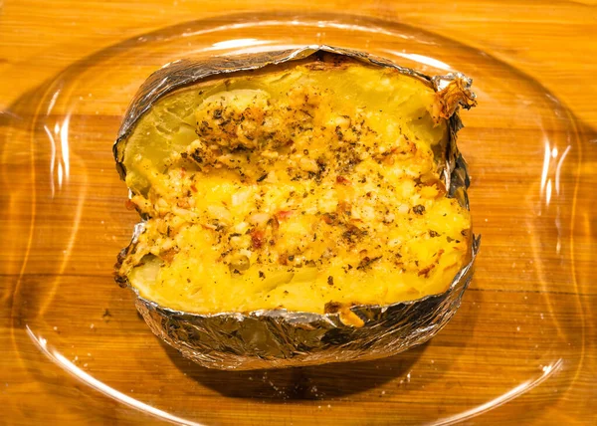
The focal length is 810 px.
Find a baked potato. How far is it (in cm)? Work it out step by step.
Pixel: (297, 207)
Opposite edges: (129, 204), (467, 204)
Size in the image = 467 - 129 = 338 px
Actual size ≈ 11.3 cm
Distance = focal length × actual size / size in the image = 810 × 11.3 / 338 = 27.1 cm
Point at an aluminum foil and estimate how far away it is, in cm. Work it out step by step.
Pixel: (284, 323)
Opposite edges: (281, 52), (316, 362)
Size in the image = √((316 - 281)² + (362 - 52)²) = 312 px
Actual size ≈ 10.5 cm
Distance = focal length × actual size / size in the image = 810 × 10.5 / 312 = 27.3 cm
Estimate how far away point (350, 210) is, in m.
0.27
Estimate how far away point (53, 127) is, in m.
0.34
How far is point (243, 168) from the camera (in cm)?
27.8
